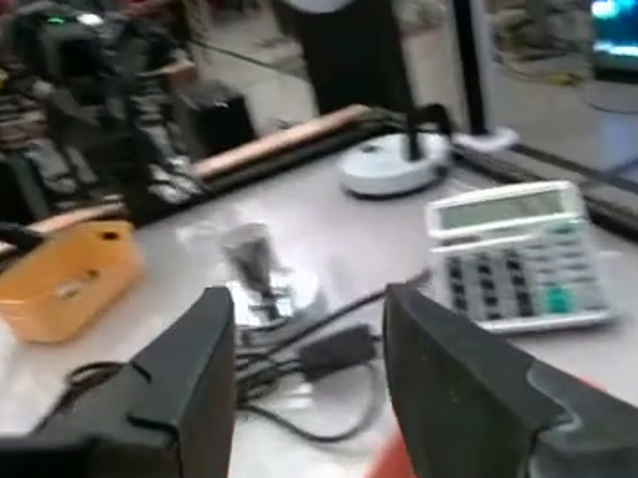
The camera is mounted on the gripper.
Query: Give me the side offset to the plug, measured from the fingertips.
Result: right 4.4cm
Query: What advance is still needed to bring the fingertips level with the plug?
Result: approximately 26.3cm
